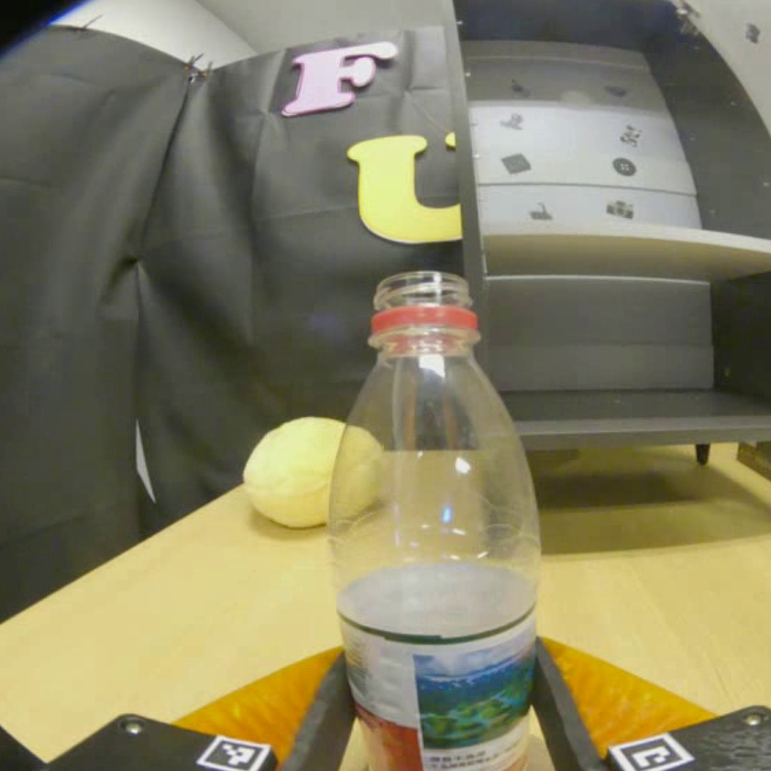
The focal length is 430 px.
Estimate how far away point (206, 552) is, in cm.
42.0
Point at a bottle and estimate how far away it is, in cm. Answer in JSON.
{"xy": [430, 483], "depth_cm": 10.1}
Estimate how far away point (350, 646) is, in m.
0.10
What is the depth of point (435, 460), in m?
0.10
